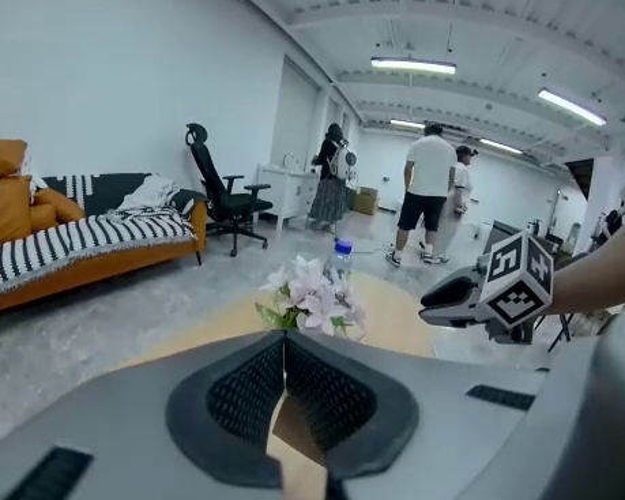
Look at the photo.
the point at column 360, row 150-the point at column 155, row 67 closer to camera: the point at column 155, row 67
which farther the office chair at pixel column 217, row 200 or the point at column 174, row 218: the office chair at pixel column 217, row 200
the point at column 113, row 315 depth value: 76.9 cm
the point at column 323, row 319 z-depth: 31.9 cm
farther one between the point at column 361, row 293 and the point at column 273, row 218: the point at column 273, row 218
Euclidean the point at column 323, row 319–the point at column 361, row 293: 42.0 cm
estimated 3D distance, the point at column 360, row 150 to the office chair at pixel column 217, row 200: 502.0 cm
